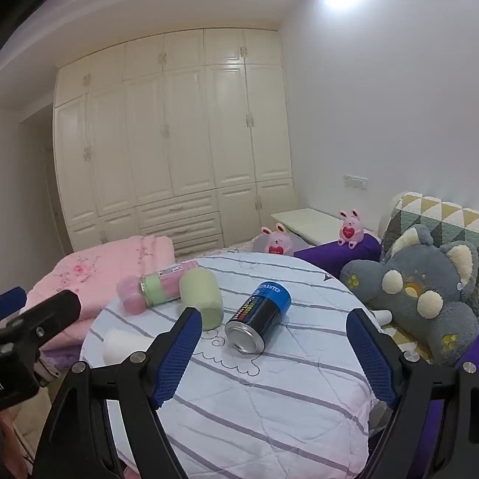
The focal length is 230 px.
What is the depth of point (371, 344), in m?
0.083
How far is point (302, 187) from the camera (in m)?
2.116
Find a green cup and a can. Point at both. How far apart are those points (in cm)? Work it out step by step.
Green cup: pixel (203, 297), depth ≈ 35.7 cm
Can: pixel (257, 322), depth ≈ 29.9 cm
Difference across the image ≈ 9.5 cm
Depth difference = 35.7 - 29.9 = 5.8 cm
Straight-line distance = √(difference across the image² + depth difference²) = √(9.5² + 5.8²) = 11.1 cm
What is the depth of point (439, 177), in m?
0.812
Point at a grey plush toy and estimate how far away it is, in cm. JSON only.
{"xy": [420, 291], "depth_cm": 64.0}
